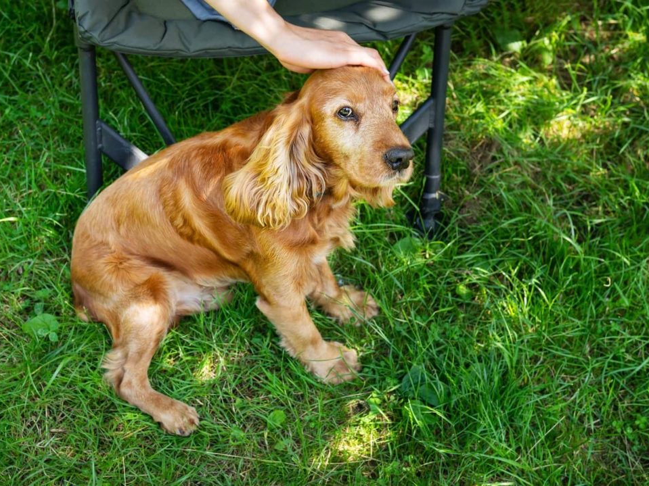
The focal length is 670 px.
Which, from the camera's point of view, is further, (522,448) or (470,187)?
(470,187)

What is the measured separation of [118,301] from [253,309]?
0.66 m

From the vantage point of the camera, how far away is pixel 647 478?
282cm

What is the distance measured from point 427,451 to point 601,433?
0.79 meters

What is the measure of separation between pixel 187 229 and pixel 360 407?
112 cm

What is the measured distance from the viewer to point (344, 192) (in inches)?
105

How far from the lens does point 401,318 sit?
3.20 m

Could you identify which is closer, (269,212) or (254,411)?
(269,212)

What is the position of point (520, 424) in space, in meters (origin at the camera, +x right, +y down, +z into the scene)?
(0.83, 0.77, 2.84)

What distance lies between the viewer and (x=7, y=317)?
3.15 meters

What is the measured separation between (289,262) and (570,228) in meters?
1.62

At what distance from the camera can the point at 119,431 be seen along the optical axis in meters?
2.89

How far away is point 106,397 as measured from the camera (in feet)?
9.71

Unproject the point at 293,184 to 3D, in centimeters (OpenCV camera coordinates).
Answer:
(-12, -22, 247)

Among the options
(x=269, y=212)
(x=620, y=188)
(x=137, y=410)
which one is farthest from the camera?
(x=620, y=188)

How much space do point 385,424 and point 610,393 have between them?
3.30ft

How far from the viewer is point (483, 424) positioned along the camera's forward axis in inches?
109

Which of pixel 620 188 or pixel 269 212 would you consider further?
pixel 620 188

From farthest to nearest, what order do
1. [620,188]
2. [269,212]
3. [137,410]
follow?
[620,188] → [137,410] → [269,212]

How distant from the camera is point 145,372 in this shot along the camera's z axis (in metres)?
2.91

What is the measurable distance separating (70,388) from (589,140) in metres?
2.98

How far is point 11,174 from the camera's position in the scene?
11.5ft

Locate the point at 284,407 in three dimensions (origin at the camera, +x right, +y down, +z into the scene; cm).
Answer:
(-18, 74, 299)
